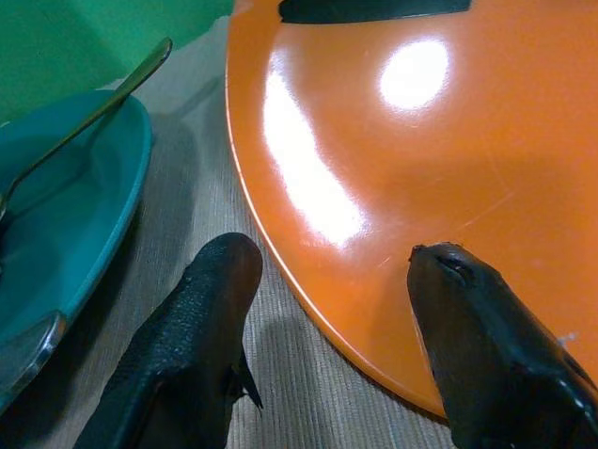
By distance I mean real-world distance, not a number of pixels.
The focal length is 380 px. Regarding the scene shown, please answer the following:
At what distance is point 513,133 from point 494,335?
9.5 cm

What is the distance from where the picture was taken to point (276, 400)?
0.11 metres

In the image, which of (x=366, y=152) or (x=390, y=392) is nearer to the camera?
(x=390, y=392)

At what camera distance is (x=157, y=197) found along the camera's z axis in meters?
0.19

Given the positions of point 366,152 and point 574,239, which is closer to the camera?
point 574,239

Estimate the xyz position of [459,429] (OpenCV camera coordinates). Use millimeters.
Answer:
(32, 41, 76)

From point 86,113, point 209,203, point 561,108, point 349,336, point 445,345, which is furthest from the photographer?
point 86,113

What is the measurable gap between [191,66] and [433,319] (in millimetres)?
254

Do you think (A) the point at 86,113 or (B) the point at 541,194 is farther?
(A) the point at 86,113

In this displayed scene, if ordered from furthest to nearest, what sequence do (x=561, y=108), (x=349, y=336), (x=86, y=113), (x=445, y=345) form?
(x=86, y=113) > (x=561, y=108) > (x=349, y=336) > (x=445, y=345)

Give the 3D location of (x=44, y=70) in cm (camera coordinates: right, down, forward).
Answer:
(-20.8, -12.6, 31.3)

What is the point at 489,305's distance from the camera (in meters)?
0.07

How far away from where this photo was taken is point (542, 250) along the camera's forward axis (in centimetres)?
10.9

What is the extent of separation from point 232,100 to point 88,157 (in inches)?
3.53

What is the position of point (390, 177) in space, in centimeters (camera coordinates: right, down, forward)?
(3.3, -1.7, 13.8)

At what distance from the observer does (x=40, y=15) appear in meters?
0.28

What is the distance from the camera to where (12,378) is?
9.0 cm

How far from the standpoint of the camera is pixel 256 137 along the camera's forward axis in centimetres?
16.3

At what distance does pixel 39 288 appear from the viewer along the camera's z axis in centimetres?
17.3

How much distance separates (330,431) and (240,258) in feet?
0.16

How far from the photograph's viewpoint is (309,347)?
11.0 centimetres

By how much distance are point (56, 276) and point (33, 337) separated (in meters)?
0.09

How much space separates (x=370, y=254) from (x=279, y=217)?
0.04 metres
